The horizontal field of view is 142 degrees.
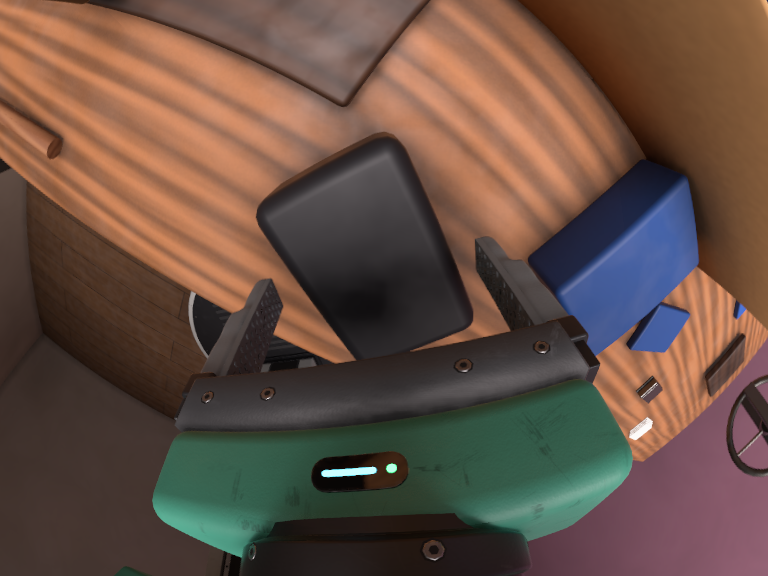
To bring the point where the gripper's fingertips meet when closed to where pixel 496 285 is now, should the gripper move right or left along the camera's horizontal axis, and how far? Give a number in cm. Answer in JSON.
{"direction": "right", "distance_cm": 5.6}

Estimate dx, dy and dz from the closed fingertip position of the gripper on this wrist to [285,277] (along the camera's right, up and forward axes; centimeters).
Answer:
(-6.3, -0.1, 4.3)

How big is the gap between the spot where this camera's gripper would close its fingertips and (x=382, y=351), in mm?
48

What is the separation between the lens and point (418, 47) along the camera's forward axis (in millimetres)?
133

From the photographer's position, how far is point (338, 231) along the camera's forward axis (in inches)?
5.46

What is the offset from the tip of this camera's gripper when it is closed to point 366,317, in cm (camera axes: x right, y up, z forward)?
(-0.4, -2.4, 0.1)

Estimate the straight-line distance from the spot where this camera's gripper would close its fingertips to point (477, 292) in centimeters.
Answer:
9.4

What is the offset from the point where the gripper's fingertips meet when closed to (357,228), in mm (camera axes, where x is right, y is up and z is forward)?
(-7, 19, -26)

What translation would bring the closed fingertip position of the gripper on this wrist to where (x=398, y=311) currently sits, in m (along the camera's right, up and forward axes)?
(0.013, -0.020, 0.000)

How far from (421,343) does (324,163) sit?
4.41 inches

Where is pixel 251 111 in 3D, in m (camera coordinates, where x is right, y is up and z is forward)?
(-0.076, 0.102, 0.147)

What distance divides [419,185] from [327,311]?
0.081 meters

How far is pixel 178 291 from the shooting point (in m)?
1.042

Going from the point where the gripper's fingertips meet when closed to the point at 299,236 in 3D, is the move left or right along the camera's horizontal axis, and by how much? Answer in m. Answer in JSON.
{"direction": "left", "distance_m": 0.034}

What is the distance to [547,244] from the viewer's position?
0.193m

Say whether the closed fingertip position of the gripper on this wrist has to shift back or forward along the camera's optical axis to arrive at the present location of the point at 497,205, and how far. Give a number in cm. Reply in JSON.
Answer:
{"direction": "forward", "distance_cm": 2.0}

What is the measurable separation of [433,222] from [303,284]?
7.2 centimetres

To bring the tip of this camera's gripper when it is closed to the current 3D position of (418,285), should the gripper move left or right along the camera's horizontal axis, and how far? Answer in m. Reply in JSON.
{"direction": "right", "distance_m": 0.023}

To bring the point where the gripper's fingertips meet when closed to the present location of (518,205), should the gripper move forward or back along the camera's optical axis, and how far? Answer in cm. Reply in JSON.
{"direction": "forward", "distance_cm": 2.0}

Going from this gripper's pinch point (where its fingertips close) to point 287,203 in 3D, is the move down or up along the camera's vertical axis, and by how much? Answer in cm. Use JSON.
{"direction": "up", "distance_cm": 3.0}
